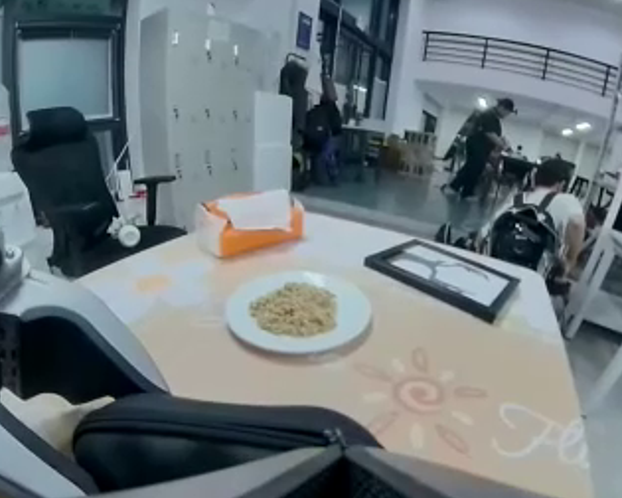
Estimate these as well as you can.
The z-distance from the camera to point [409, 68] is 4437 mm.
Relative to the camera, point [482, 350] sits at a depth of 256 mm.
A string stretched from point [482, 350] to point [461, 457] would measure 133 mm.
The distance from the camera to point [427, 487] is 60 mm.
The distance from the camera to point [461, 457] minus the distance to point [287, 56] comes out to -2850 mm.
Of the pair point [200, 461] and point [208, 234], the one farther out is point [208, 234].
